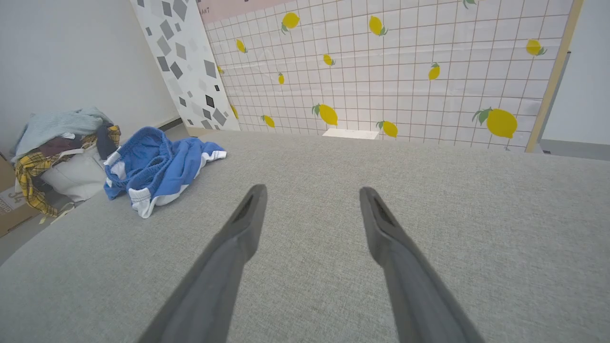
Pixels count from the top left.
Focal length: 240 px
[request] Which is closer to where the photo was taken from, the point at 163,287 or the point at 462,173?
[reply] the point at 163,287
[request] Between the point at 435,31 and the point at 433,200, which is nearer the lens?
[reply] the point at 433,200
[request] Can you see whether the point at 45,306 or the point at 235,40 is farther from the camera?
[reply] the point at 235,40
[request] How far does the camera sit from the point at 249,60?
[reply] 104.4 centimeters
